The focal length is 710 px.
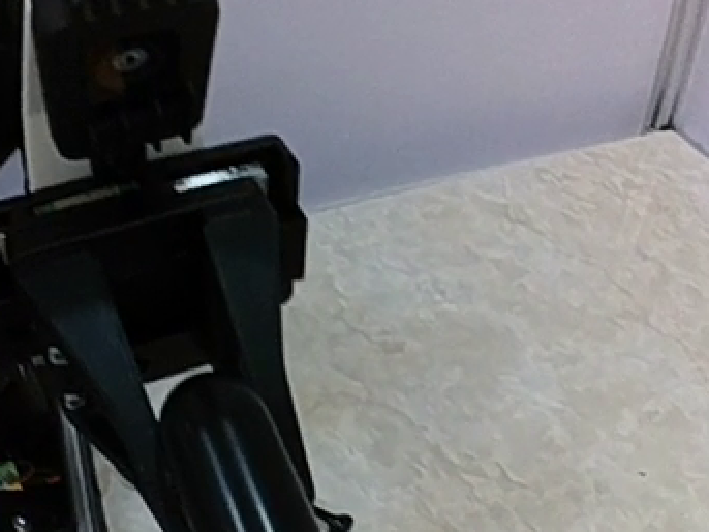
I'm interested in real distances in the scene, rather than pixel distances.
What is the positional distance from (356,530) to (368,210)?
1.064ft

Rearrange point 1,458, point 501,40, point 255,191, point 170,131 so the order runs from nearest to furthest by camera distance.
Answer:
point 170,131 → point 255,191 → point 1,458 → point 501,40

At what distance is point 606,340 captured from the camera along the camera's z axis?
0.55 metres

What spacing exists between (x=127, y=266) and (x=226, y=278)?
3.0 cm

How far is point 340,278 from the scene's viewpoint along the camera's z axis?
0.59 meters

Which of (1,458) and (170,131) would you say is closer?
(170,131)

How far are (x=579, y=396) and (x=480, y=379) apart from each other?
0.08m

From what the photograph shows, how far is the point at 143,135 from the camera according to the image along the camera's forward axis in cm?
15.3

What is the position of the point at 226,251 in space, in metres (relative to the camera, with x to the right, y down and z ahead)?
(-0.032, -0.004, 0.176)

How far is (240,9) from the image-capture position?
55.7cm

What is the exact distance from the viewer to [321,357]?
53.0 centimetres

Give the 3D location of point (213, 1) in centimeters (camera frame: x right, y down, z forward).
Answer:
(-2.6, -5.1, 12.7)

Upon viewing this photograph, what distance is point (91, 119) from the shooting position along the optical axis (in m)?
0.14

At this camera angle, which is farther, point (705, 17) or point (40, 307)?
point (705, 17)

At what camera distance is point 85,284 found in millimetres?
164

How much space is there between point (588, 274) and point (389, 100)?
0.25 m

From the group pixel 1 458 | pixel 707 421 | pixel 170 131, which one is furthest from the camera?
pixel 707 421

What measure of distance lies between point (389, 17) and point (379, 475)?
1.302ft

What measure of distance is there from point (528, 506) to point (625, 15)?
1.811 ft

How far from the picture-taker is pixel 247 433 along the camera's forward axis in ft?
0.46

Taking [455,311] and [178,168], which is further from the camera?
[455,311]

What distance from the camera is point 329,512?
422mm

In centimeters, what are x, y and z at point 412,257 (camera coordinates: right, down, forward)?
(5.0, -0.7, 61.4)
